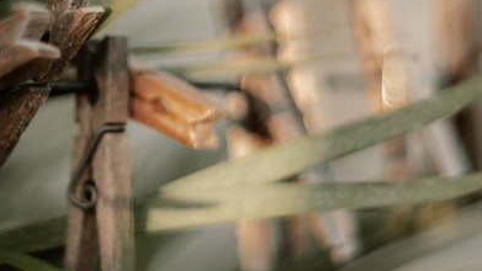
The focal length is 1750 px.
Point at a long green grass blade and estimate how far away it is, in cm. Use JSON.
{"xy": [326, 196], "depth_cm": 39.5}
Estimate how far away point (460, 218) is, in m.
0.552
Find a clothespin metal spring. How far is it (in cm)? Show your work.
Location: (84, 166)
Edges: (75, 206), (107, 122)
Size in the image = sqrt((107 - 75)^2 + (206 - 122)^2) = 90 px
Real size: about 2.2 cm
Depth = focal length * real size / size in the image = 1750 * 2.2 / 90 = 42.8 cm
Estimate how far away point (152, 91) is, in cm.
41.7
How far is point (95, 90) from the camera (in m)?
0.422
